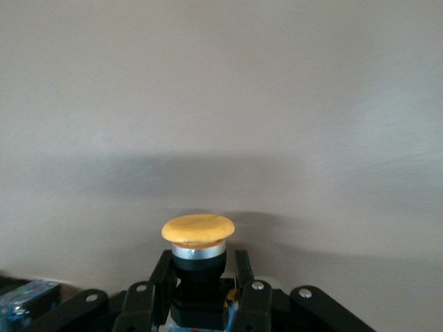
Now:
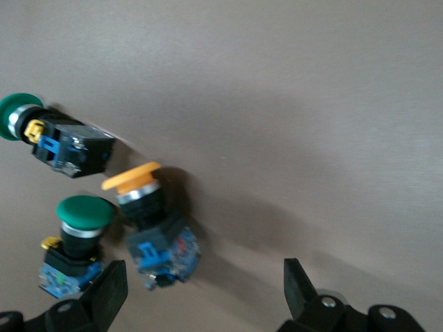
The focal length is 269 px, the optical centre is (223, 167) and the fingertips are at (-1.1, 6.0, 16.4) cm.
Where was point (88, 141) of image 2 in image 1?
[28, 303]
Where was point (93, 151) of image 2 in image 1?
[38, 309]
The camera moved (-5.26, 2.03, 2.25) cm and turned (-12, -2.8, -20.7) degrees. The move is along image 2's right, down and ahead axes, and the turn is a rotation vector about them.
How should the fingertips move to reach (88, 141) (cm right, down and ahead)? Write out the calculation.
In image 1: (28, 303)
Lens distortion: small
With the camera's turn undone = (28, 303) rotated by (12, 2.8, 20.7) degrees = (34, 169)
Disparity in x = 34 − 88 = -54 px
Pixels from centre = 34 − 223 = -189 px
Depth = (focal length × move right − pixels from centre × move ahead) ÷ disparity = (269 × (-5.26) − (-189) × 2.25) ÷ (-54) = (-1414.94 − (-425.25)) ÷ (-54) = -989.69 ÷ (-54) = 18.3 cm
Right of the camera = (x − centre x) × depth ÷ focal length = (88 − 223) × 18.3 ÷ 269 = -9.2 cm
Down from the camera = (y − centre y) × depth ÷ focal length = (141 − 167) × 18.3 ÷ 269 = -1.8 cm
Offset = (right, down, depth) − fingertips = (-9.2, -1.8, 18.3) − (-1.1, 6.0, 16.4) = (-8.1, -7.8, 1.9) cm
Between the fingers? no
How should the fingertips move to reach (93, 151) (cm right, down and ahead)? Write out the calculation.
In image 1: (38, 309)
Lens distortion: small
With the camera's turn undone = (38, 309) rotated by (12, 2.8, 20.7) degrees = (41, 178)
Disparity in x = 41 − 93 = -52 px
Pixels from centre = 41 − 223 = -182 px
Depth = (focal length × move right − pixels from centre × move ahead) ÷ disparity = (269 × (-5.26) − (-182) × 2.25) ÷ (-52) = (-1414.94 − (-409.5)) ÷ (-52) = -1005.44 ÷ (-52) = 19.3 cm
Right of the camera = (x − centre x) × depth ÷ focal length = (93 − 223) × 19.3 ÷ 269 = -9.3 cm
Down from the camera = (y − centre y) × depth ÷ focal length = (151 − 167) × 19.3 ÷ 269 = -1.1 cm
Offset = (right, down, depth) − fingertips = (-9.3, -1.1, 19.3) − (-1.1, 6.0, 16.4) = (-8.2, -7.1, 2.9) cm
Between the fingers? no
